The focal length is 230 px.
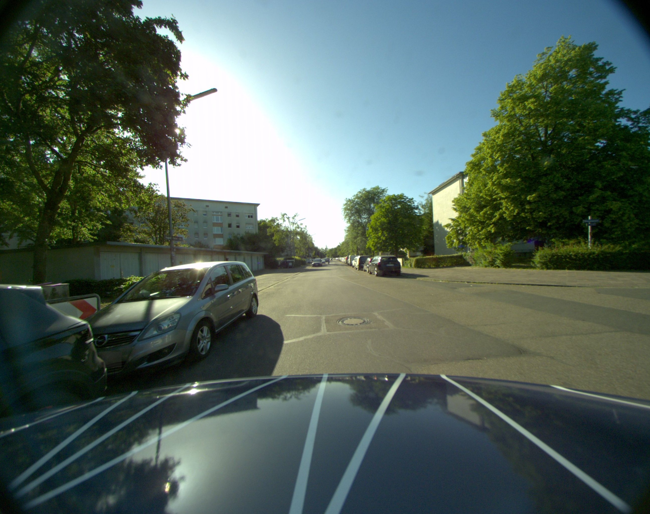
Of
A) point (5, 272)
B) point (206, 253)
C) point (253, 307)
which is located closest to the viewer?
point (253, 307)

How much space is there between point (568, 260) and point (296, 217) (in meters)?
58.8

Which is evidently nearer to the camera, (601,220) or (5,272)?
(5,272)

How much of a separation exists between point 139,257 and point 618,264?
28180 millimetres

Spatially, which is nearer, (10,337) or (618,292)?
(10,337)

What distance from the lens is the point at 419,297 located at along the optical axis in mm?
8343

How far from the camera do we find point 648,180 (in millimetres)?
13308

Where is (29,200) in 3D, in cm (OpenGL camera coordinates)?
(-1110, 222, -855)

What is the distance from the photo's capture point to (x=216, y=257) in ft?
77.5

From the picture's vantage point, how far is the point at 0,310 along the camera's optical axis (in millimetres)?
1805

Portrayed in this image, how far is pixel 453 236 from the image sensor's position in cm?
2342

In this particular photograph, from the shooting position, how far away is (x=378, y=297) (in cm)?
866

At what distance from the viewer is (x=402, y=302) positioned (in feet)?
25.2

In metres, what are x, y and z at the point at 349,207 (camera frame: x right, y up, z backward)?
(6.55, 14.99, -65.38)

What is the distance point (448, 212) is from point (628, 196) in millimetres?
20813

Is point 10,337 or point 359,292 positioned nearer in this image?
point 10,337

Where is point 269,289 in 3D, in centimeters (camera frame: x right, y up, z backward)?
(-335, -178, -1348)

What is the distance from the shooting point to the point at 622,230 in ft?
43.5

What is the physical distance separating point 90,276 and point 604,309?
1970cm

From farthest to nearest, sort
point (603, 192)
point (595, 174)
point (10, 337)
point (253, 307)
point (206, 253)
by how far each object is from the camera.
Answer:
point (206, 253) > point (595, 174) > point (603, 192) > point (253, 307) > point (10, 337)

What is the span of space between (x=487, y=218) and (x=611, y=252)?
7.23 meters

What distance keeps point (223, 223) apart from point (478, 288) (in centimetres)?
5596

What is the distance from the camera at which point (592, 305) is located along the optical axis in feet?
20.7
